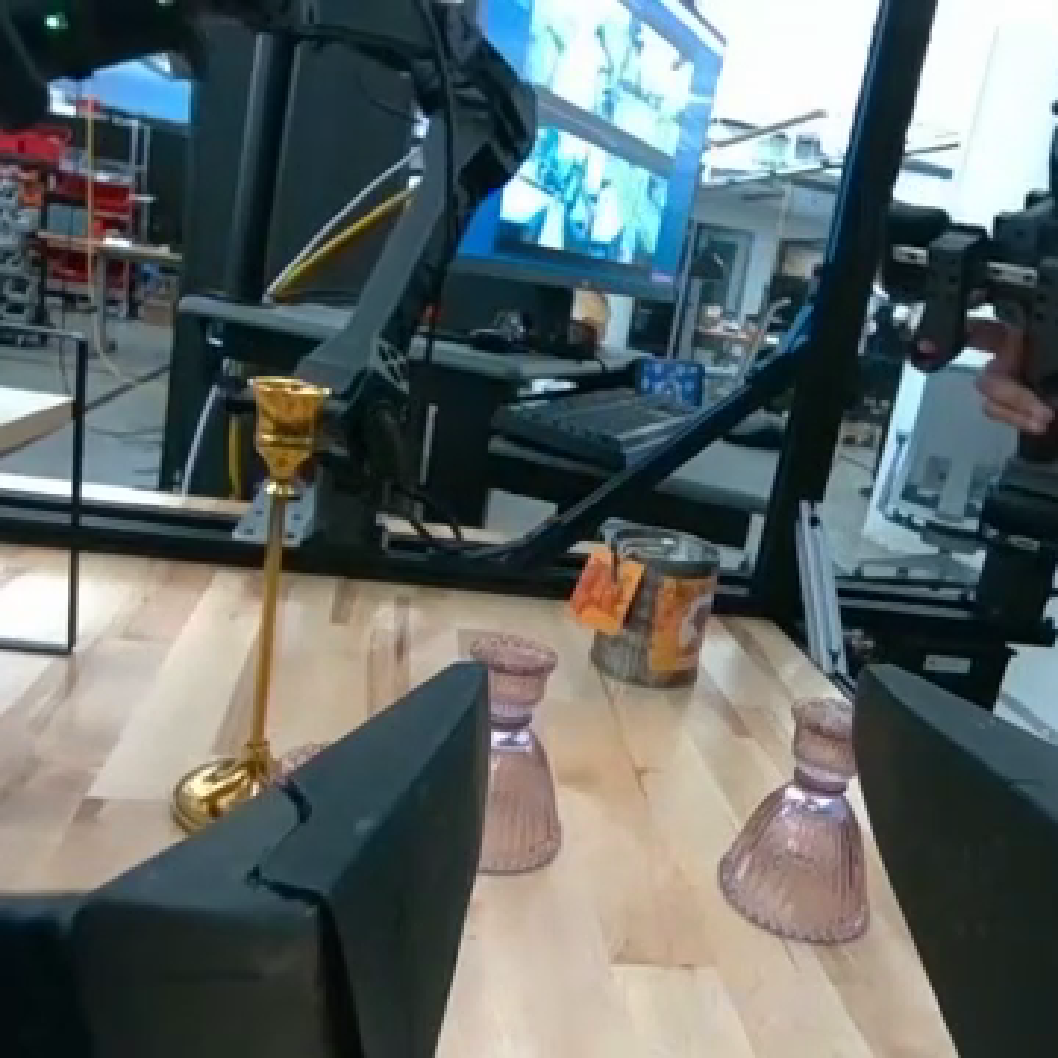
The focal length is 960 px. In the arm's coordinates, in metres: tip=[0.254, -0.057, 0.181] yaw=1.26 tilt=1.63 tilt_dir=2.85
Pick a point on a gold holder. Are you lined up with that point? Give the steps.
Gold holder: at (298, 407)
Going straight down, the gripper lands: below the picture
Gap right in the picture ≈ -0.124 m
Gap up in the picture ≈ 0.275 m
Picture right, in the arm's axes = (cos(yaw), sin(yaw)) = (cos(1.26), sin(1.26)) = (0.306, 0.952)
Picture up, in the arm's axes = (-sin(yaw), cos(yaw)) = (-0.952, 0.306)
Move = gap right × picture right + gap up × picture up = -0.124 × (0.306, 0.952) + 0.275 × (-0.952, 0.306) = (-0.300, -0.034) m
New position = tip + move = (0.254, -0.057) + (-0.300, -0.034) = (-0.046, -0.091) m
Distance to move = √((-0.300)² + (-0.034)²) = 0.302 m
Lined up (within 0.02 m)? 0.302 ≥ 0.02, so no
